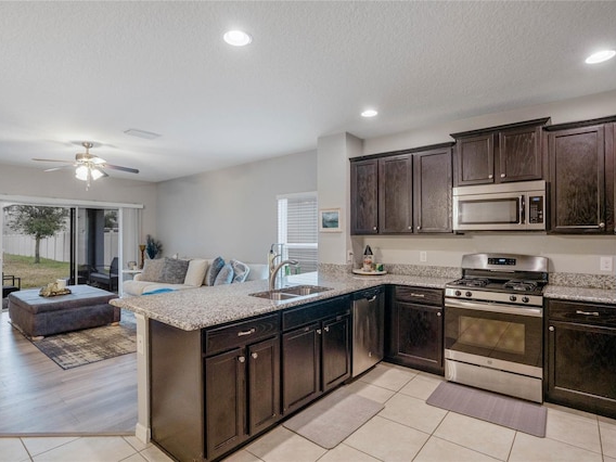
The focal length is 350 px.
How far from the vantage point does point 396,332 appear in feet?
11.7

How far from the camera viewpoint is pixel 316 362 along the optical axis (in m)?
2.77

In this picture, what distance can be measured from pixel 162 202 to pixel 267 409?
6627 mm

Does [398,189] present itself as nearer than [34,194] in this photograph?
Yes

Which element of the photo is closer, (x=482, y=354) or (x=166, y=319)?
(x=166, y=319)

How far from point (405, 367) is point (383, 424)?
1.14m

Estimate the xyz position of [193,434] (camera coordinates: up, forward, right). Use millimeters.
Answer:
(-1166, 1986, -656)

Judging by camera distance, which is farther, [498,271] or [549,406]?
[498,271]

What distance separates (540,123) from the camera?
3.04 meters

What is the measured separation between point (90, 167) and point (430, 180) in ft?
14.4

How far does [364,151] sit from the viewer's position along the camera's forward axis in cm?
447

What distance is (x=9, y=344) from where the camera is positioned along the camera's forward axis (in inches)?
169

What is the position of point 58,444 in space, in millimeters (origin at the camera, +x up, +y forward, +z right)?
(-1420, 2302, -1666)

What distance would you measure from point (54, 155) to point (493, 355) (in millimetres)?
6329

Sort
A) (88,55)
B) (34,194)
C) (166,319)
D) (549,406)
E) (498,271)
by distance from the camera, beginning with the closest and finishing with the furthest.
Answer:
(166,319)
(88,55)
(549,406)
(498,271)
(34,194)

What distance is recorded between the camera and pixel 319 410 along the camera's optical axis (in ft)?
8.97

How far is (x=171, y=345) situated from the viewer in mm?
2116

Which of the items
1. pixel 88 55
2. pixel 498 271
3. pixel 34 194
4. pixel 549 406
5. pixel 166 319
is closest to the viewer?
pixel 166 319

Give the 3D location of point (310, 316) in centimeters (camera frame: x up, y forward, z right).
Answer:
(-66, 270, 2)

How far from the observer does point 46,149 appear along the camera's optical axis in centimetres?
486

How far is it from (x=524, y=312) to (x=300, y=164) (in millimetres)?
3464

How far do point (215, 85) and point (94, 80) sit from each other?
3.08ft

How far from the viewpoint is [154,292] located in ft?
18.1
